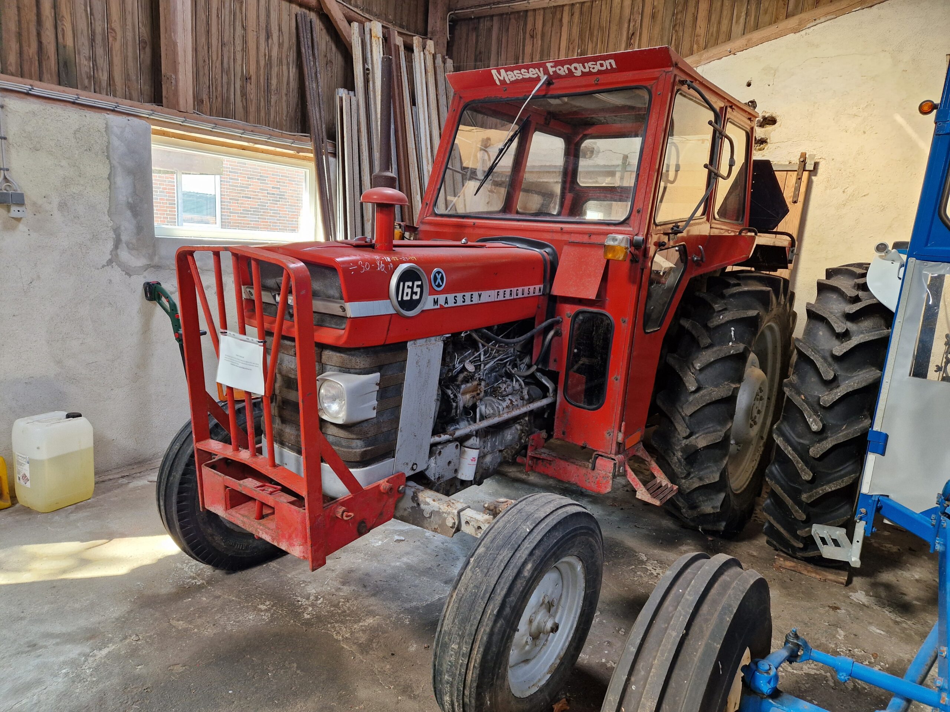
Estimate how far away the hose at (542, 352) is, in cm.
271.5
